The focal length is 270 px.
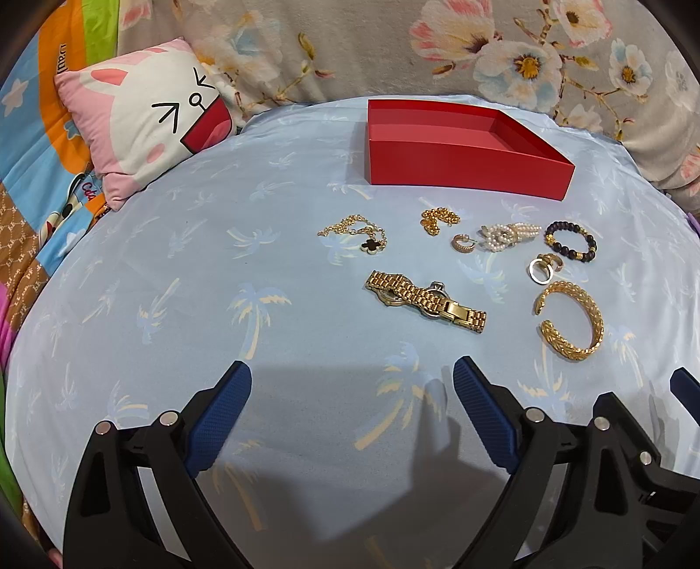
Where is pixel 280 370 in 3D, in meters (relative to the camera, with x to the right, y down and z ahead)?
(-0.037, 0.045, 0.133)

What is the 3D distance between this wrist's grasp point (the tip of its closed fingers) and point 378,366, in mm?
16

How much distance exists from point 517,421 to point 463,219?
0.610 feet

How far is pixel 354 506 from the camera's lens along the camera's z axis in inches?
3.38

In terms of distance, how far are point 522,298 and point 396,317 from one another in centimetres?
8.9

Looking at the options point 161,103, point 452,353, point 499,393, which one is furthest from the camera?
point 161,103

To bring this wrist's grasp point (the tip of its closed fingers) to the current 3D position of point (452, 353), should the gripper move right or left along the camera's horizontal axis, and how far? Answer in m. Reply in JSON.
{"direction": "right", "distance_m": 0.055}

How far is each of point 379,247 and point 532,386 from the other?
137 mm

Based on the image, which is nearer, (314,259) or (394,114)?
(314,259)

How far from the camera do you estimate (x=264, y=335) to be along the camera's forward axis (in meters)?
0.149

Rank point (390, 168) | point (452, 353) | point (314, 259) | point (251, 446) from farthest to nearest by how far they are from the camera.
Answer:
point (390, 168) > point (314, 259) > point (452, 353) > point (251, 446)

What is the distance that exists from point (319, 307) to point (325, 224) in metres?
0.084

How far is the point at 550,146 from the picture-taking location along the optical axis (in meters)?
0.240

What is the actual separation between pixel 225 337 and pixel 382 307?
97 mm

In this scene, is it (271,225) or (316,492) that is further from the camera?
(271,225)

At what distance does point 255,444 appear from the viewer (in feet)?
0.349

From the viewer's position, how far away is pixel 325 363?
135mm

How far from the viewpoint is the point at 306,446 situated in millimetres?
106

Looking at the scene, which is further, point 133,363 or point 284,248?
point 284,248

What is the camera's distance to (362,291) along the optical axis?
6.56 inches

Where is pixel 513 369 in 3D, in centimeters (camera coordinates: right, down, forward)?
(8.9, 4.6, 12.2)

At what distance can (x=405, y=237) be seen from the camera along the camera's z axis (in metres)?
0.201

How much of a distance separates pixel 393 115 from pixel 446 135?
100mm

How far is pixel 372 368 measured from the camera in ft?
0.433

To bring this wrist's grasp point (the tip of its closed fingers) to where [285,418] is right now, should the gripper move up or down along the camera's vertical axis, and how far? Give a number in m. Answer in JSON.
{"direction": "down", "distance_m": 0.030}

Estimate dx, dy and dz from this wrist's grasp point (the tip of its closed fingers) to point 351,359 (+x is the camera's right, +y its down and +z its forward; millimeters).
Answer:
(1, 4, 6)

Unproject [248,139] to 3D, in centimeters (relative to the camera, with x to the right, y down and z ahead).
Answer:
(-18.2, -25.8, 40.8)
